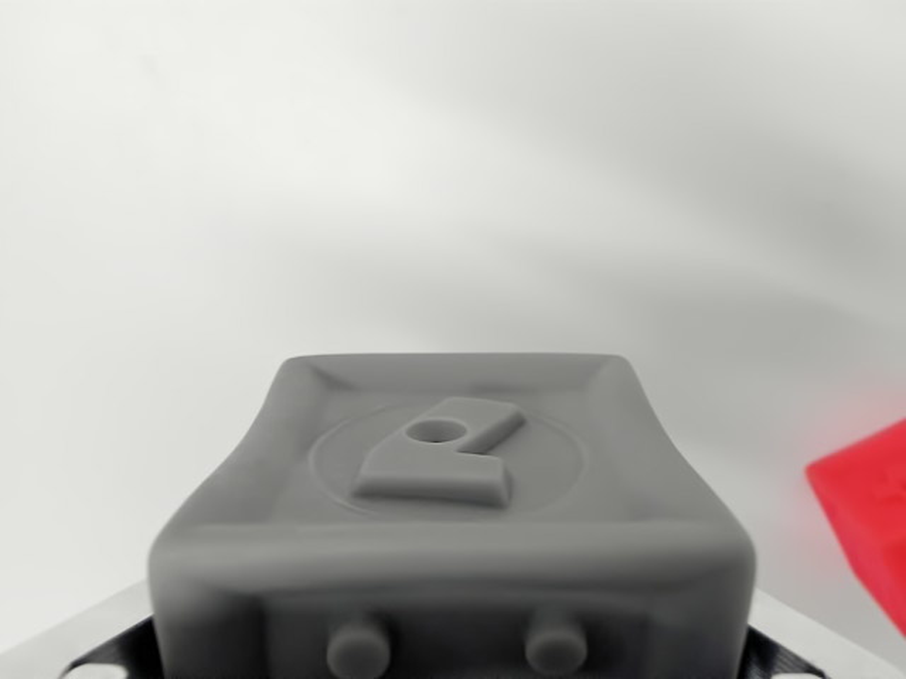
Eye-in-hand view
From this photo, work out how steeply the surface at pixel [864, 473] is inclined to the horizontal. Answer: 88°
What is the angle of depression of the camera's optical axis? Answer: 74°
